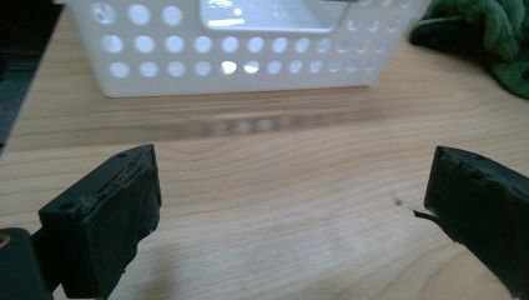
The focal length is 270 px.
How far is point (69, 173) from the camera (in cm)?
12.6
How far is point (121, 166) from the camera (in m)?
0.070
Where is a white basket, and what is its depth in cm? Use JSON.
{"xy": [170, 46], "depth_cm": 14.5}
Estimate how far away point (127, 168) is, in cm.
7.1
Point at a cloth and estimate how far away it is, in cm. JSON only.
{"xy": [473, 28], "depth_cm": 26.6}
